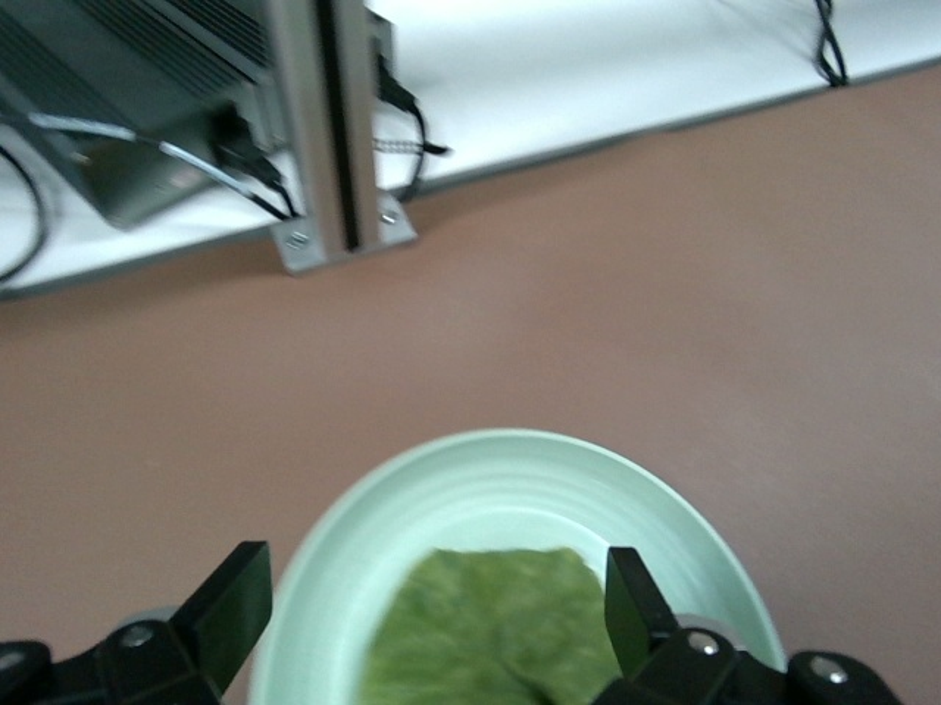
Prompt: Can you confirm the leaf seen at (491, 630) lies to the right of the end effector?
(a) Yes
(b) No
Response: a

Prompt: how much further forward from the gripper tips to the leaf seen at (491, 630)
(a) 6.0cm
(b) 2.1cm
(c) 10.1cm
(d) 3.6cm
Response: a

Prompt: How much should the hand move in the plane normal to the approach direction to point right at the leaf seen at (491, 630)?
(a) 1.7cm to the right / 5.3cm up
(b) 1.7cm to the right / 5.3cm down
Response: b

